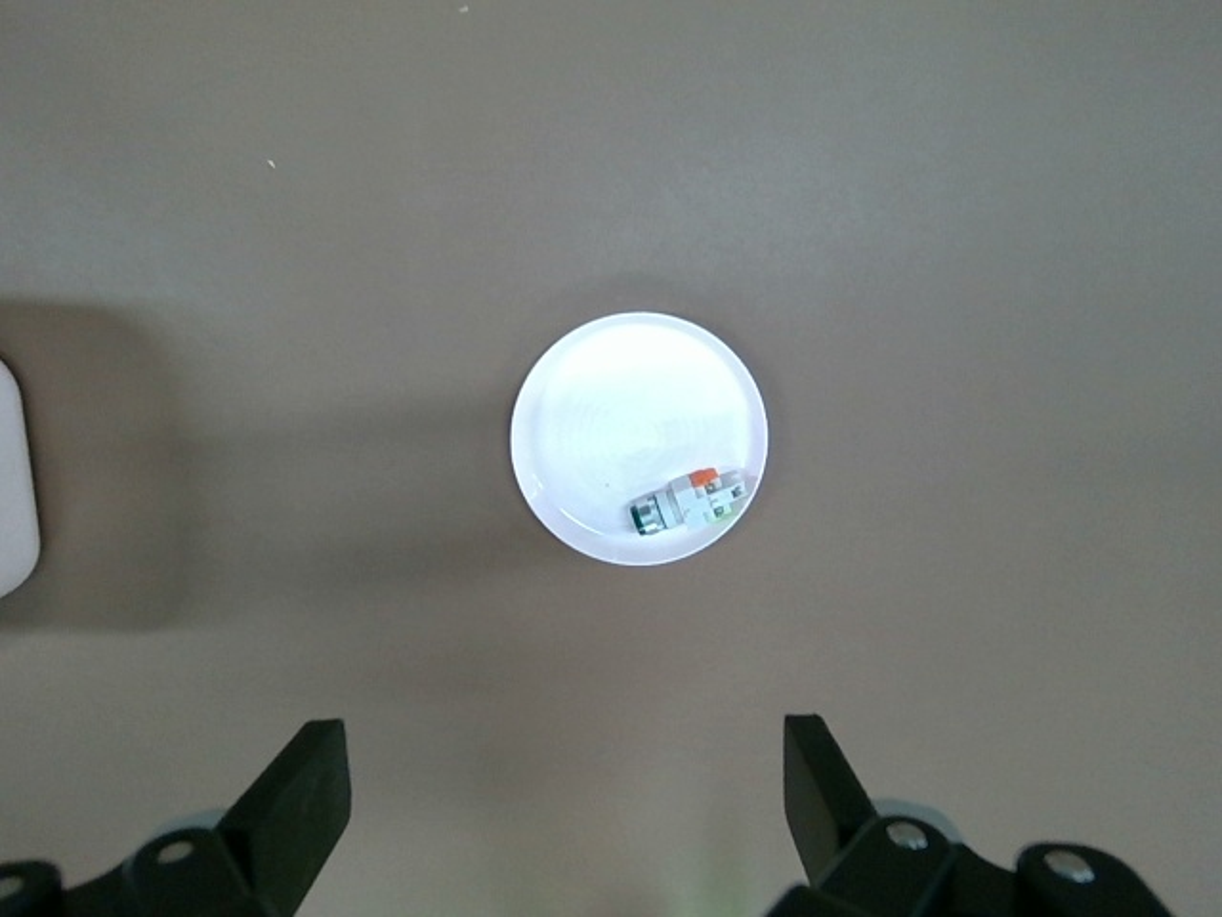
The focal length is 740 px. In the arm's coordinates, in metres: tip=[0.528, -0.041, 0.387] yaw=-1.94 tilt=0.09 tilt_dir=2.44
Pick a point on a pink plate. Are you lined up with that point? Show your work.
Pink plate: pixel (611, 430)
Going straight down, the gripper lands at: (611, 437)
Offset right in the picture ≈ 0.001 m
Offset up in the picture ≈ 0.005 m
Picture right, in the arm's axes = (cos(yaw), sin(yaw)) = (cos(-1.94), sin(-1.94)) = (-0.361, -0.933)
Picture up, in the arm's axes = (-sin(yaw), cos(yaw)) = (0.933, -0.361)
Move = offset right · picture right + offset up · picture up = 0.001 · (-0.361, -0.933) + 0.005 · (0.933, -0.361) = (0.004, -0.003) m
New position = tip + move = (0.528, -0.041) + (0.004, -0.003) = (0.532, -0.044) m
Distance to move = √(0.004² + (-0.003)²) = 0.005 m
Lined up (within 0.02 m)? 0.005 < 0.02, so yes
